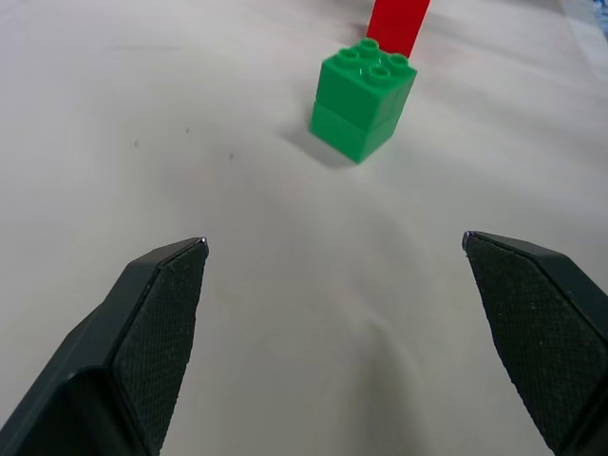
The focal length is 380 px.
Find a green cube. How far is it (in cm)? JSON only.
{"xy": [366, 83], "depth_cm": 15.5}
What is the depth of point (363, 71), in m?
0.16
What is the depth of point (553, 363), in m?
0.07
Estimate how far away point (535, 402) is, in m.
0.07
